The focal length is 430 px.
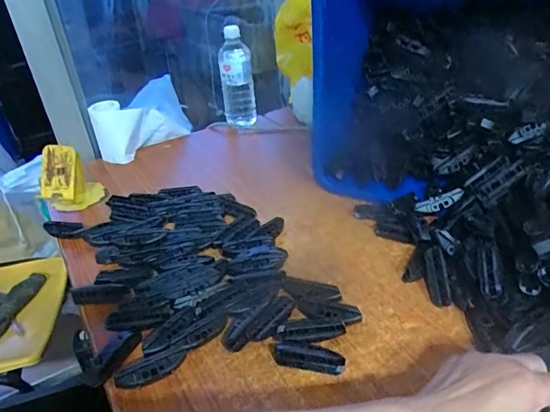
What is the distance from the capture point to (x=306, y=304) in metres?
0.49

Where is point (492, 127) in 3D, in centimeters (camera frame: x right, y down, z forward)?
(31.0, -11.2, 60.9)

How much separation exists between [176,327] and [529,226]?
40.4 centimetres

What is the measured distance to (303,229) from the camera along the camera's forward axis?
0.65 meters

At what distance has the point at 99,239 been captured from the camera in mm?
617

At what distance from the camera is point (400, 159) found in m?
0.70

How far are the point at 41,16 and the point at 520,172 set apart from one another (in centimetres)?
83.4

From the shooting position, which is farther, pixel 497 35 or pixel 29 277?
pixel 29 277

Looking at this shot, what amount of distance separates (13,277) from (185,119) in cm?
56.7

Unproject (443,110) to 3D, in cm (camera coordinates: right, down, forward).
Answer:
(26.5, -15.0, 67.0)

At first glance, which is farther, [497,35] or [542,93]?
[497,35]

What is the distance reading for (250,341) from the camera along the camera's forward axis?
45.9cm

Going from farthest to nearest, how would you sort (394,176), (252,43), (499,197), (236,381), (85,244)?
(252,43)
(394,176)
(85,244)
(499,197)
(236,381)

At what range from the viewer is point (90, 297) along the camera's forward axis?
0.53 meters

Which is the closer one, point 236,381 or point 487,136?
point 236,381

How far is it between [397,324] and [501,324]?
0.338ft

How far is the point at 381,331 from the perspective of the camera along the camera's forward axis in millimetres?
469

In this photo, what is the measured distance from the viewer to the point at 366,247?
59.9 centimetres

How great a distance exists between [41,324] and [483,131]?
941 mm

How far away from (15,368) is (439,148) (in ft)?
2.85

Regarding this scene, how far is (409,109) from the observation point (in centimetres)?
71.0

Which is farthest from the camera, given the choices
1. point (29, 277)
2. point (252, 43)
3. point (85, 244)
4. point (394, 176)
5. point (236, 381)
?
point (252, 43)

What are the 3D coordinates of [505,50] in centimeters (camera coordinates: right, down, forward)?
(35.0, -23.6, 64.9)
